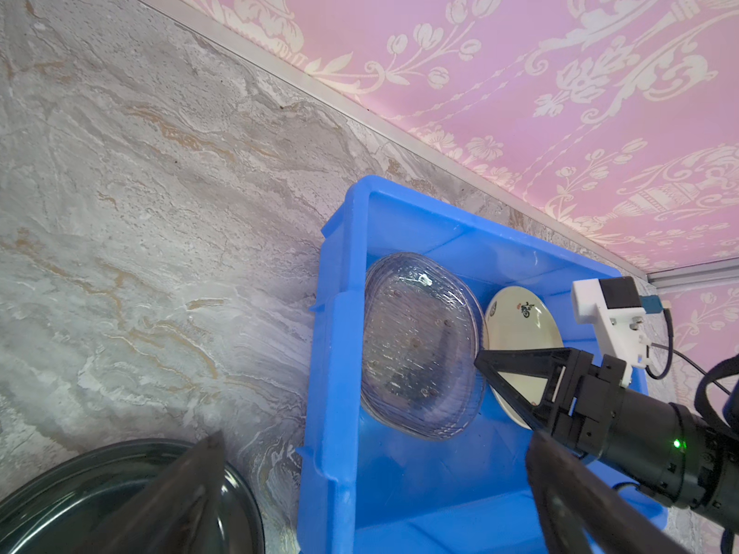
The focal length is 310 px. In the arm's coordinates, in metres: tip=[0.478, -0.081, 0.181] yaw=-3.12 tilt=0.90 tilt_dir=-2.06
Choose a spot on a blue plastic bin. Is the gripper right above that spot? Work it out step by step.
Blue plastic bin: at (396, 493)
Where the gripper would land: (255, 405)
Error right in the picture ≈ 0.120 m
Error up in the picture ≈ -0.071 m
Picture right, in the arm's axes = (cos(yaw), sin(yaw)) = (cos(-3.12), sin(-3.12)) = (-1.000, -0.022)
Picture up, in the arm's axes = (-sin(yaw), cos(yaw)) = (0.022, -1.000)
Move = error right × picture right + error up × picture up = 0.120 × (-1.000, -0.022) + (-0.071) × (0.022, -1.000) = (-0.122, 0.068) m
Goal = tip + move = (0.478, -0.081) + (-0.122, 0.068) = (0.356, -0.013) m
Length of the move = √((-0.122)² + 0.068²) = 0.140 m
Lined up (within 0.02 m)? 0.140 ≥ 0.02, so no
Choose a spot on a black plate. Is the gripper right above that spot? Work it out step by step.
Black plate: at (42, 520)
Where the gripper would land: (255, 405)
Error right in the picture ≈ -0.102 m
Error up in the picture ≈ -0.046 m
Picture right, in the arm's axes = (cos(yaw), sin(yaw)) = (cos(-3.12), sin(-3.12)) = (-1.000, -0.022)
Picture up, in the arm's axes = (-sin(yaw), cos(yaw)) = (0.022, -1.000)
Move = error right × picture right + error up × picture up = -0.102 × (-1.000, -0.022) + (-0.046) × (0.022, -1.000) = (0.101, 0.048) m
Goal = tip + move = (0.478, -0.081) + (0.101, 0.048) = (0.579, -0.033) m
Length of the move = √(0.101² + 0.048²) = 0.112 m
Lined up (within 0.02 m)? 0.112 ≥ 0.02, so no
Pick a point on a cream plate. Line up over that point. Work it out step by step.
Cream plate: at (519, 322)
Where the gripper would land: (255, 405)
Error right in the picture ≈ 0.307 m
Error up in the picture ≈ 0.076 m
Picture right, in the arm's axes = (cos(yaw), sin(yaw)) = (cos(-3.12), sin(-3.12)) = (-1.000, -0.022)
Picture up, in the arm's axes = (-sin(yaw), cos(yaw)) = (0.022, -1.000)
Move = error right × picture right + error up × picture up = 0.307 × (-1.000, -0.022) + 0.076 × (0.022, -1.000) = (-0.305, -0.083) m
Goal = tip + move = (0.478, -0.081) + (-0.305, -0.083) = (0.173, -0.164) m
Length of the move = √((-0.305)² + (-0.083)²) = 0.316 m
Lined up before moving (within 0.02 m)? 0.316 ≥ 0.02, so no
